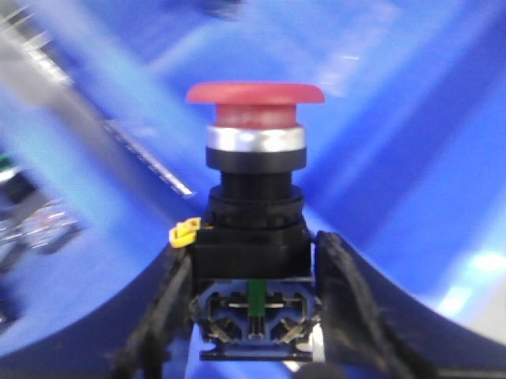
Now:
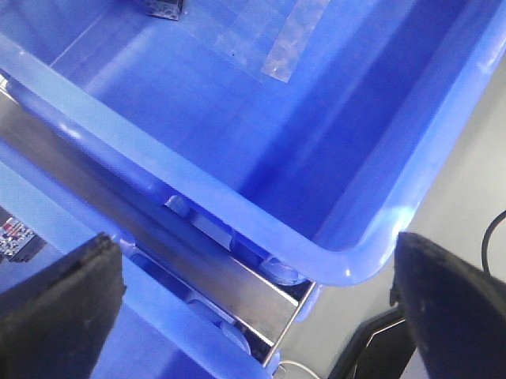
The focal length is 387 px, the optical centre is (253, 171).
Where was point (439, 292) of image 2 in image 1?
on the gripper
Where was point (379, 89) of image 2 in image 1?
[434, 116]
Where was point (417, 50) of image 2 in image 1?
[475, 80]
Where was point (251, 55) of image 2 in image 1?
[305, 66]
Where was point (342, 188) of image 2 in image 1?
[388, 214]
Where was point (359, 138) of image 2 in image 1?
[409, 164]
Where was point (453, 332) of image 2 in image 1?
on the gripper
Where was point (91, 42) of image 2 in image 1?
[145, 34]
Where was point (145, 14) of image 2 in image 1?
[201, 12]
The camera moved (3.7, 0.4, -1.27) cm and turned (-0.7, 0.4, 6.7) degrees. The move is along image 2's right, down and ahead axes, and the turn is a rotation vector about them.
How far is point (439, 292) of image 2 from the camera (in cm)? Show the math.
Same point in image 1: it moves with the camera, so can't triangulate
Depth ≈ 8.3 cm
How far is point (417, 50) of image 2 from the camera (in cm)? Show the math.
Same point in image 1: (475, 80)
Lens distortion: small
Corrected for the turn = (475, 80) rotated by (0.7, -0.4, -6.7) degrees = (460, 50)
Disparity in x = 460 − 417 = 43 px
Pixels from centre = 460 − 253 = 207 px
Depth = (focal length × move right − pixels from centre × move ahead) / disparity = (387 × 3.7 − 207 × (-1.27)) / 43 = (1431.9 − (-262.89)) / 43 = 1694.79 / 43 = 39.4 cm
